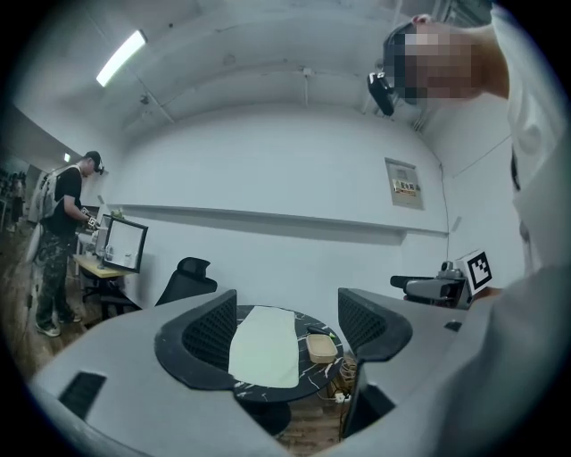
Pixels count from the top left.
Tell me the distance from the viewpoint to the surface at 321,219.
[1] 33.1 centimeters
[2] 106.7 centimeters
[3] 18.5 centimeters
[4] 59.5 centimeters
2

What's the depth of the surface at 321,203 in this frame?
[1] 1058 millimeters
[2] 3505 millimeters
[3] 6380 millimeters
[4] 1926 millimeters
1

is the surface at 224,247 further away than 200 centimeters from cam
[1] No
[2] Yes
1

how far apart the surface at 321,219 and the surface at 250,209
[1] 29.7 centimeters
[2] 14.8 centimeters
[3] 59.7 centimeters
3

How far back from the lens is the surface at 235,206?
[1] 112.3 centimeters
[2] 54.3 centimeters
1

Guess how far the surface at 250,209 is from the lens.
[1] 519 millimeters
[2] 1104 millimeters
2

